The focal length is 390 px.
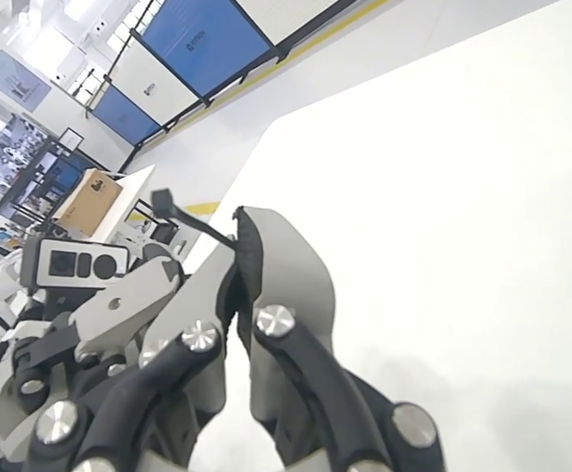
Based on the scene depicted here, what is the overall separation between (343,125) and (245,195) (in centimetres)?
19.5

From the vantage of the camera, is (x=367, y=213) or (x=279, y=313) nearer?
(x=279, y=313)

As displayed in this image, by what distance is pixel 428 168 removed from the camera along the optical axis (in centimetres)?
37.3

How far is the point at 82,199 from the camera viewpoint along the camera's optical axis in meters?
1.53

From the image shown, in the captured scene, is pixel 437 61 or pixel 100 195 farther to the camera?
pixel 100 195

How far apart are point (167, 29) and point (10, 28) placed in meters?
2.86

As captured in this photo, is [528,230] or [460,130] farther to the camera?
[460,130]

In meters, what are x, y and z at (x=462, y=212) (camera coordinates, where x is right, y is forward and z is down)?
(0.143, 0.318, -0.019)

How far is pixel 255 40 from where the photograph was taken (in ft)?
9.56

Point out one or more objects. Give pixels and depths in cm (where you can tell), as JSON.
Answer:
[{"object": "table", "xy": [532, 197], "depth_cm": 28.6}, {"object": "zip tie", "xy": [165, 203]}]

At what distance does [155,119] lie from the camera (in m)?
4.39

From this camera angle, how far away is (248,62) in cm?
312.3

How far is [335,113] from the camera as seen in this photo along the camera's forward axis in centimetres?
56.7

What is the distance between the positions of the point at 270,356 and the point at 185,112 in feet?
14.15

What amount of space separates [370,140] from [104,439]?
451mm

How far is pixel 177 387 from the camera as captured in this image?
78 millimetres

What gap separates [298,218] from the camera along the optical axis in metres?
0.47

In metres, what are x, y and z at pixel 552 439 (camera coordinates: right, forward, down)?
(0.135, 0.202, 0.104)
